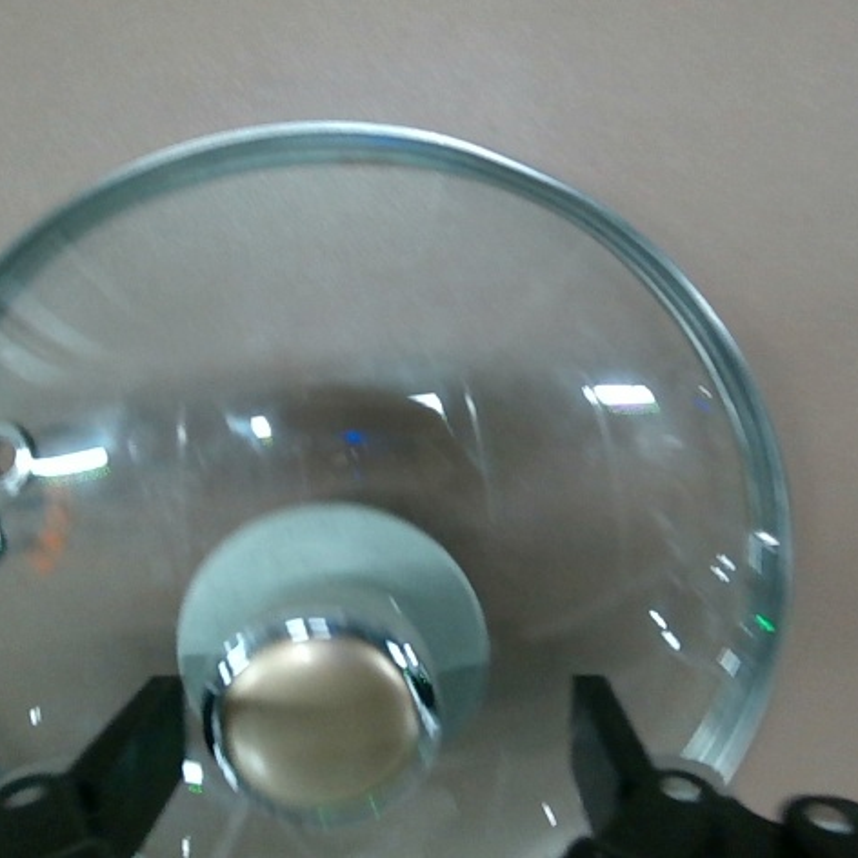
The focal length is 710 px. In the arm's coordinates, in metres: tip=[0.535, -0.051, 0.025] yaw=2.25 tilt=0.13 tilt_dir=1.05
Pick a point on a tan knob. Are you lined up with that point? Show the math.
Tan knob: pixel (324, 718)
Going straight down, the gripper lands at: (379, 695)
Error right in the picture ~ -0.010 m
Error up in the picture ~ 0.013 m, ignoring height (the point only appears below the landing spot because of the viewpoint)
Picture right, in the arm's axes = (cos(yaw), sin(yaw)) = (cos(2.25), sin(2.25)) = (-0.628, 0.778)
Picture up, in the arm's axes = (-sin(yaw), cos(yaw)) = (-0.778, -0.628)
Move = error right * picture right + error up * picture up = -0.010 * (-0.628, 0.778) + 0.013 * (-0.778, -0.628) = (-0.004, -0.016) m
Goal = tip + move = (0.535, -0.051) + (-0.004, -0.016) = (0.531, -0.067) m
Length of the move = sqrt((-0.004)**2 + (-0.016)**2) = 0.016 m
Lined up (within 0.02 m)? 0.016 < 0.02, so yes
